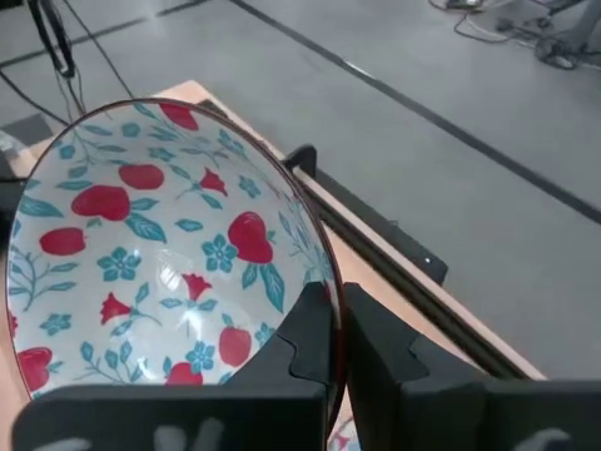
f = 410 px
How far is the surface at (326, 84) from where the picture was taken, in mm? 2248
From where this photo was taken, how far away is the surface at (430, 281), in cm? 51.2
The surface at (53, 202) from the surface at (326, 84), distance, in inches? 88.8
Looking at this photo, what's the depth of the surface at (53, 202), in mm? 139
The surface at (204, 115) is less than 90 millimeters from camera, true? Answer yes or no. no
